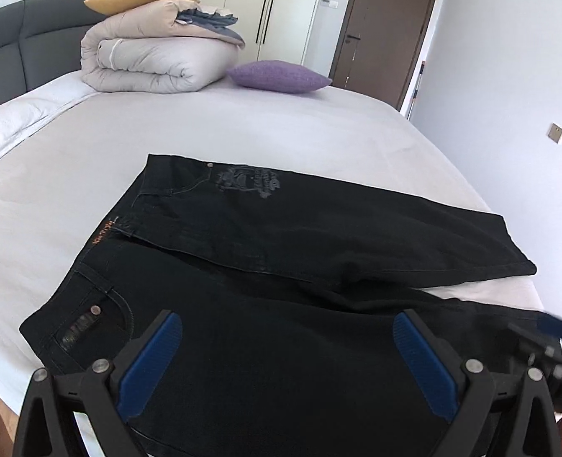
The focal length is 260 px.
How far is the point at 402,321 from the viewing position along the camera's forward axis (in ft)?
0.339

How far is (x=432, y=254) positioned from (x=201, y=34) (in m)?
1.096

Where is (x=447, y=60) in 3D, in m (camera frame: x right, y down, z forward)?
(1.654, -1.711, 1.783)

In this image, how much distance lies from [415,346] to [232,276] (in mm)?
207

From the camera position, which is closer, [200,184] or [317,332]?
[317,332]

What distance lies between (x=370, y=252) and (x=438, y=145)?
95.25 inches

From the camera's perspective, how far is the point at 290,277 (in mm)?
274

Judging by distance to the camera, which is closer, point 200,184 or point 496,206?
point 200,184

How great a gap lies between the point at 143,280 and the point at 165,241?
2.30 inches

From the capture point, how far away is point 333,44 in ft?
7.999

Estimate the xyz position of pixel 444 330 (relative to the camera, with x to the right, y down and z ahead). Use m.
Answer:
(0.194, 0.120, 0.245)

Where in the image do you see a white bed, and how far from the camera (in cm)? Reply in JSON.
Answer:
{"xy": [265, 131], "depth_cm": 62.6}

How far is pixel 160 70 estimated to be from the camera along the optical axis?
76.8cm

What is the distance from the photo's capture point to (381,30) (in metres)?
2.200

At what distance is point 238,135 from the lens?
585 millimetres

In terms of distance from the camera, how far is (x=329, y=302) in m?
0.255

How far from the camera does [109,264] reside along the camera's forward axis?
9.20 inches
